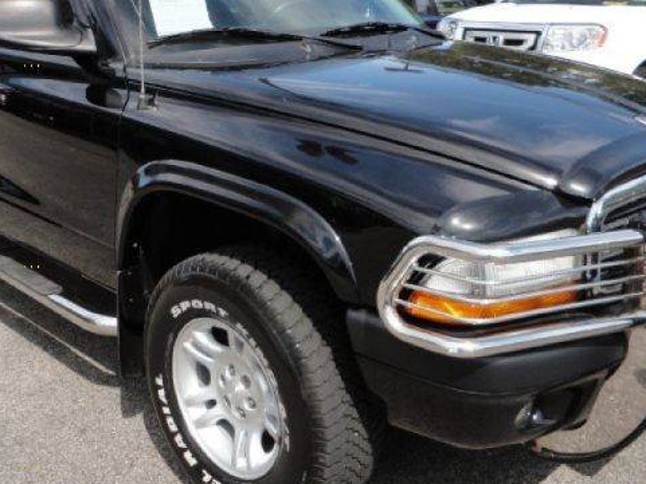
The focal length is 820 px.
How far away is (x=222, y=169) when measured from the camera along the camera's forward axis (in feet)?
7.72

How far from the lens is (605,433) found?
7.29 feet

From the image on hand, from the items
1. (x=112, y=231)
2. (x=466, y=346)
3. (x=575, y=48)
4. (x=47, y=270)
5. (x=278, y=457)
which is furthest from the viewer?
(x=575, y=48)

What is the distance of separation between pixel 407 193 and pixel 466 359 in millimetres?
419

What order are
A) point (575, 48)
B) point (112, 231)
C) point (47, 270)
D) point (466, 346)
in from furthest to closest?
1. point (575, 48)
2. point (47, 270)
3. point (112, 231)
4. point (466, 346)

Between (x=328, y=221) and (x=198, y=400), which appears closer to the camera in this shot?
(x=328, y=221)

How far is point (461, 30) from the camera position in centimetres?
837

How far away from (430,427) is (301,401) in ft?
1.11

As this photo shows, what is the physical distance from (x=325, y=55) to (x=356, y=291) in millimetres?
1160

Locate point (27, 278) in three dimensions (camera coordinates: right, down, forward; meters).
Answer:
(-1.20, 0.15, 3.30)

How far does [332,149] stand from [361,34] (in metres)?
1.15

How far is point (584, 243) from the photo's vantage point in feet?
6.24

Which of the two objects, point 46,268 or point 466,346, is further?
point 46,268

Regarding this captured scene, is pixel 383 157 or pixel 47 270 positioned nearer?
pixel 383 157

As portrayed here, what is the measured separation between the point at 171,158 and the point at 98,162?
1.41ft

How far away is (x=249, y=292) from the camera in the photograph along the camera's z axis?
223 cm

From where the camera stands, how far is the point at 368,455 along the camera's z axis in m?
2.29

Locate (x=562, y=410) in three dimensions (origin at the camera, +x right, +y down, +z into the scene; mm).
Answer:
(608, 430, 2144)

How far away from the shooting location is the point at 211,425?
2641mm

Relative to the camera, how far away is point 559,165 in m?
2.08

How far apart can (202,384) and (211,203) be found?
0.62m

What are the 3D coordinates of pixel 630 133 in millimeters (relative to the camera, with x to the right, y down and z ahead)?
(873, -310, 2355)

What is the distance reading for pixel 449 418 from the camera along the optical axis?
2.06 m
